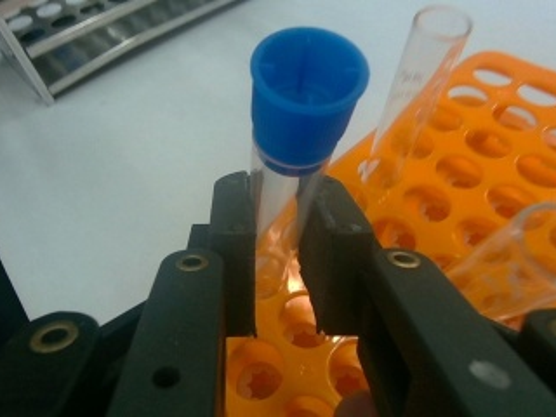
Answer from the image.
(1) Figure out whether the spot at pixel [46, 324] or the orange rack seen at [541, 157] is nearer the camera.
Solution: spot at pixel [46, 324]
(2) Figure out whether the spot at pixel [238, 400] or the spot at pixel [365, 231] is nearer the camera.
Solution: spot at pixel [365, 231]
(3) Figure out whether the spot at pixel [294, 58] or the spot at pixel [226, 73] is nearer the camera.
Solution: spot at pixel [294, 58]
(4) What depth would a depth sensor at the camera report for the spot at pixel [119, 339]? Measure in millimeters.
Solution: 66
